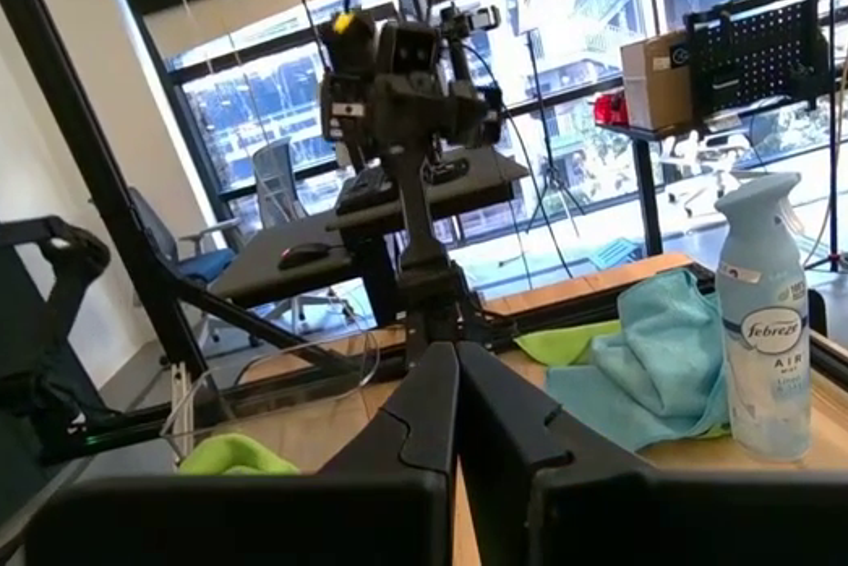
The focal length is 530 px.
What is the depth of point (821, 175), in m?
3.164
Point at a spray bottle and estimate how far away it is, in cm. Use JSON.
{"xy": [762, 283], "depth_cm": 38.9}
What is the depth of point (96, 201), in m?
0.661
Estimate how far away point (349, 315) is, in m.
3.259
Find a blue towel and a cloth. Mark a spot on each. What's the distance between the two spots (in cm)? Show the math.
Blue towel: pixel (647, 396), depth ≈ 51.2 cm
Cloth: pixel (229, 453), depth ≈ 48.0 cm
Offset across the image ≈ 40.1 cm
Depth offset = 51.2 − 48.0 = 3.2 cm
Distance = √(offset across the image² + depth offset²) = √(40.1² + 3.2²) = 40.2 cm
